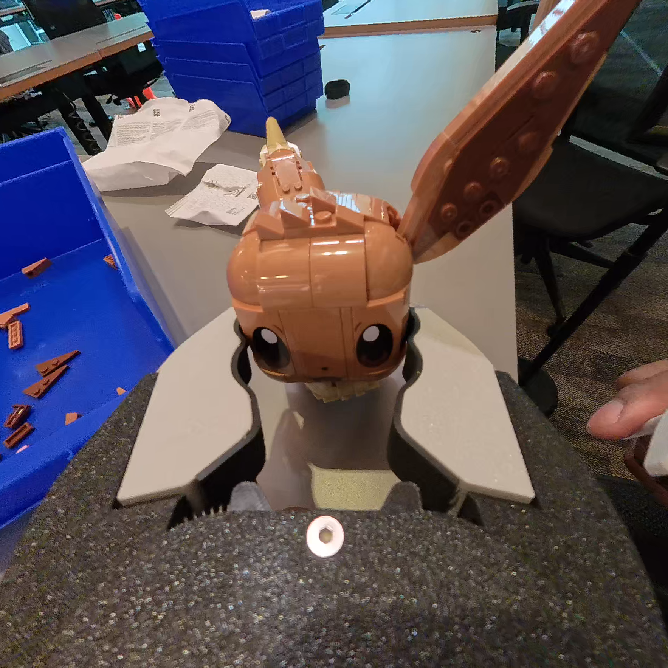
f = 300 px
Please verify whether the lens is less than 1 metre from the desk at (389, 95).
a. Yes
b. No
a
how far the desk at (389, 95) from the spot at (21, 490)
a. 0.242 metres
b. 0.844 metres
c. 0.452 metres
b
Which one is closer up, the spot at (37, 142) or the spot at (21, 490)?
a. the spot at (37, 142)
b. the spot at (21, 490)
b
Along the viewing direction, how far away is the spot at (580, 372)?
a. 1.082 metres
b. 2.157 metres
a
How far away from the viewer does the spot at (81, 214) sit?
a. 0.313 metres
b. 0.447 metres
a
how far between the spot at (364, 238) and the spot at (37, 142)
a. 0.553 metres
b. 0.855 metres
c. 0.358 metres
c
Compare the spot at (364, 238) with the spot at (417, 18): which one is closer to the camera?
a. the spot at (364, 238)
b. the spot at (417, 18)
a
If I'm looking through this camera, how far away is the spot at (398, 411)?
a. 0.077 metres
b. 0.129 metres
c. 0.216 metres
a
